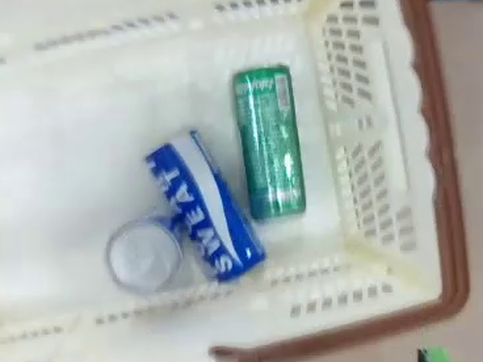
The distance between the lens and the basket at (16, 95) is 39 cm.
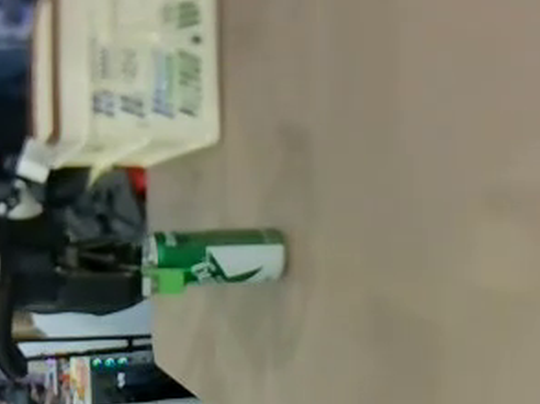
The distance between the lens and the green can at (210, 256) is 62 cm.
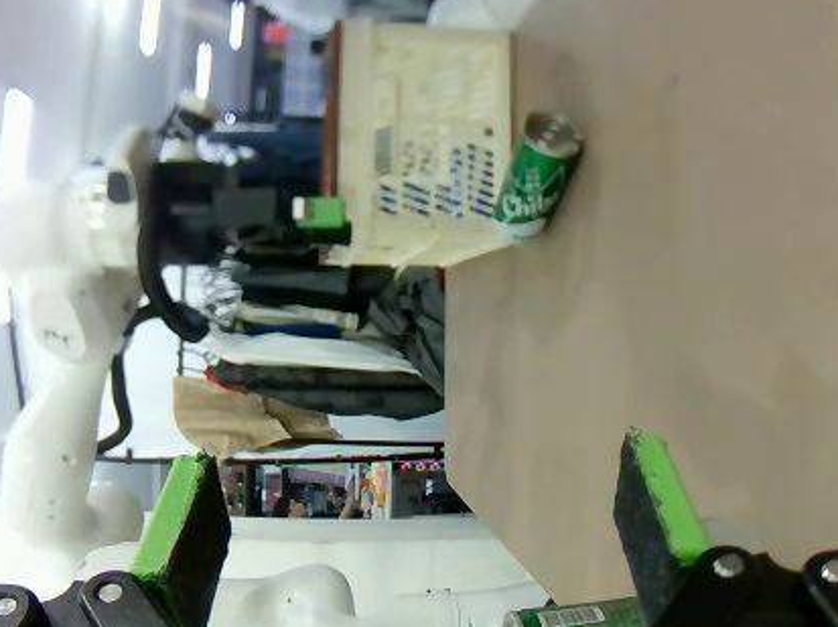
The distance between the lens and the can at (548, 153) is 61 cm.
